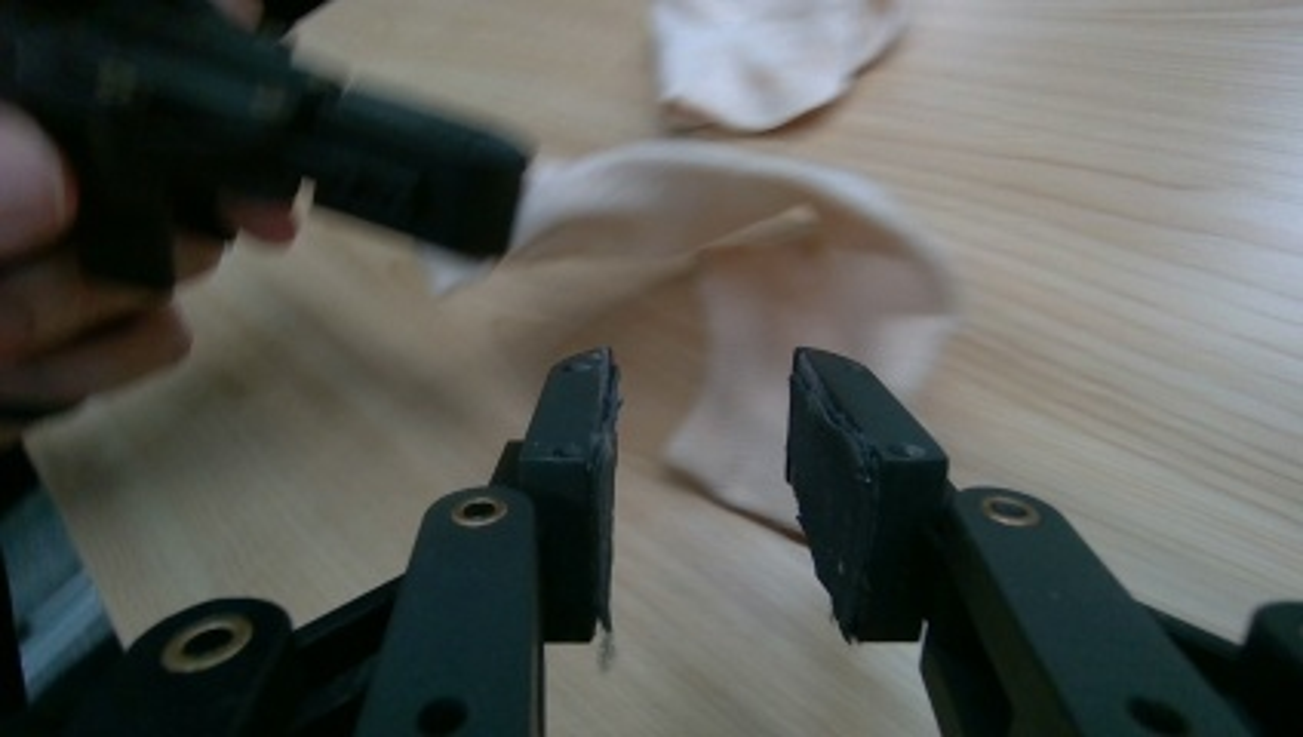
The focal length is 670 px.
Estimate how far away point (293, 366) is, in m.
0.21
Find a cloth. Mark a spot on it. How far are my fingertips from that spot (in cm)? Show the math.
Where the fingertips would meet: pixel (703, 406), depth ≈ 11.2 cm
Cloth: pixel (757, 56), depth ≈ 23.0 cm
Forward = object depth - fingertip depth = 23.0 - 11.2 = 11.8 cm
Right of the fingertips ≈ 2.8 cm
Down from the fingertips ≈ -11.4 cm
Distance = √(forward² + right² + down²) = √(11.8² + 2.8² + (-11.4)²) = 16.6 cm
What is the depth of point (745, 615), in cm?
13.3
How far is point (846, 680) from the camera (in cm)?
12.2
